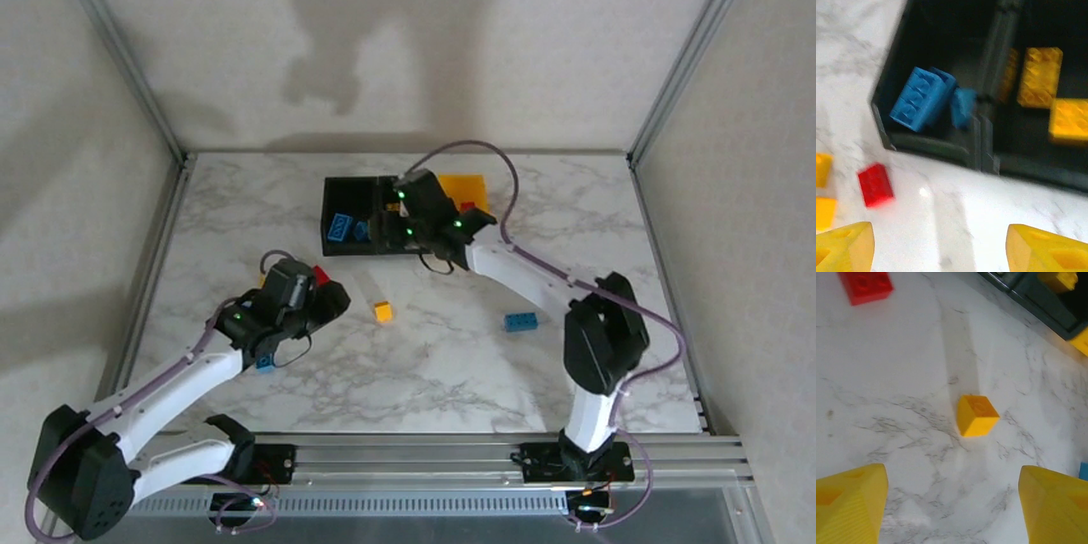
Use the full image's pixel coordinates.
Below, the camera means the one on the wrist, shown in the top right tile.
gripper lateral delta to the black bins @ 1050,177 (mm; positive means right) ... 94
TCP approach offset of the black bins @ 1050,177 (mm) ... 107
